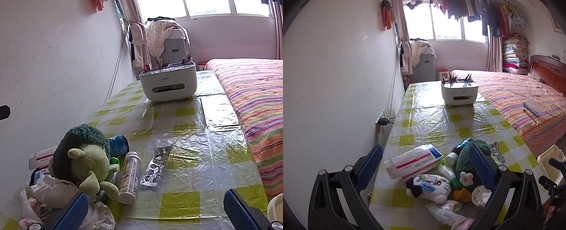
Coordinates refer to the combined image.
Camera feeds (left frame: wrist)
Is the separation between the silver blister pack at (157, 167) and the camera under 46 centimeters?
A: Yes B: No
A
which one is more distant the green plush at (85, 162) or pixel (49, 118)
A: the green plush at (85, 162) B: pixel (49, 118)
B
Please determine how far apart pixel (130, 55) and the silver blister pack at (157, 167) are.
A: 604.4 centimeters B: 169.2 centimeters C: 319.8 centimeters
B
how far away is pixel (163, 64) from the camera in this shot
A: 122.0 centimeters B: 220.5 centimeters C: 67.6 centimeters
C
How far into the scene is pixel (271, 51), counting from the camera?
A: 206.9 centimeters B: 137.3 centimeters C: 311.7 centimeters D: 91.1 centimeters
A
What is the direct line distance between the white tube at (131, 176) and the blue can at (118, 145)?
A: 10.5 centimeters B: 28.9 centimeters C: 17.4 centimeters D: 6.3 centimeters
A
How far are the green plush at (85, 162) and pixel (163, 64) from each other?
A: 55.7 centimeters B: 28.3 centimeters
A
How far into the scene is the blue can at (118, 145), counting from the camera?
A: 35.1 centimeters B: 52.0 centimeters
A
